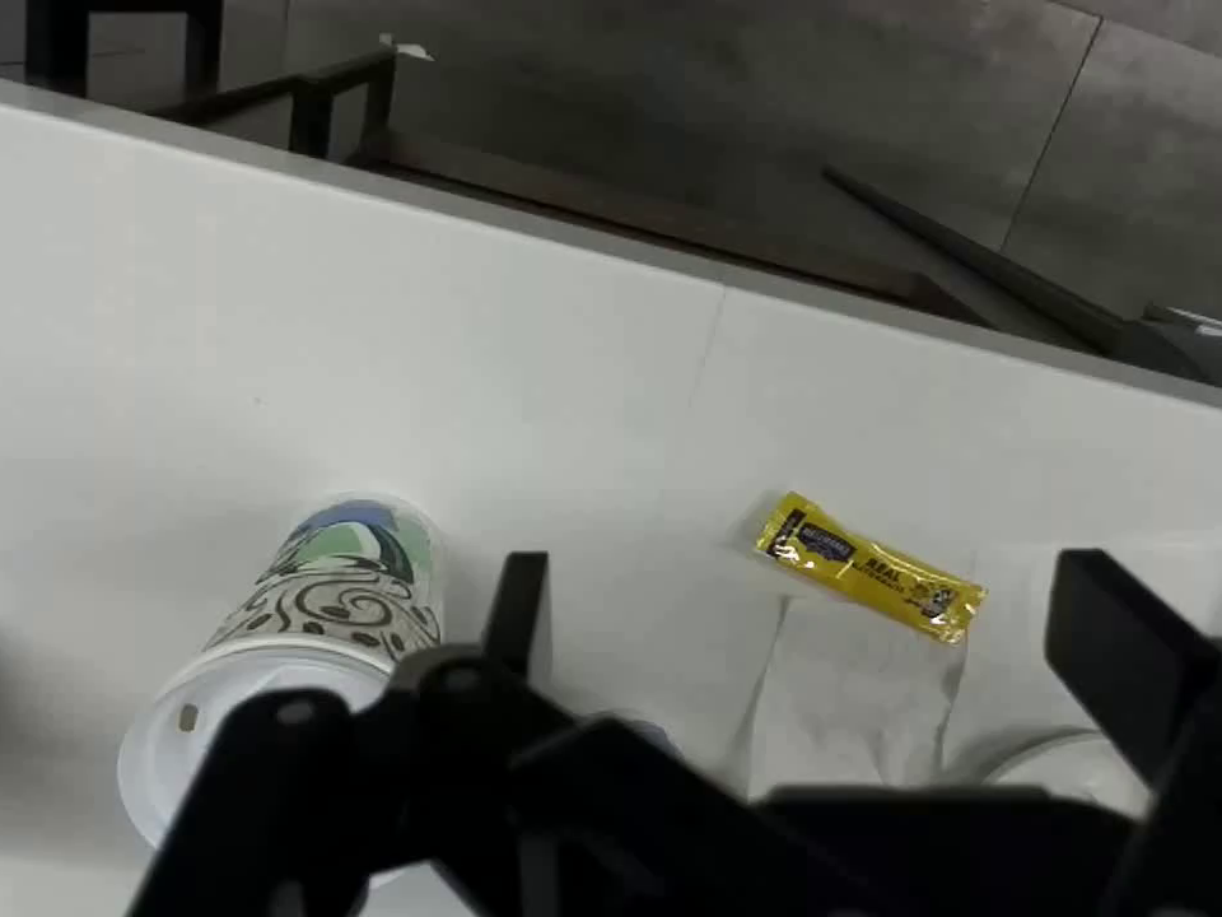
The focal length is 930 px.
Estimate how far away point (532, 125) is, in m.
1.223
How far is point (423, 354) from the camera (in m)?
0.339
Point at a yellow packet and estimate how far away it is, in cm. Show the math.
Location: (872, 569)
Opposite edges: (850, 600), (879, 543)
Size in pixels = sqrt((879 - 850)**2 + (600 - 543)**2) = 64 px
Real size ~ 2.7 cm
Distance = focal length * real size / size in pixels = 930 * 2.7 / 64 = 39.2 cm
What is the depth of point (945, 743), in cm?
43.8
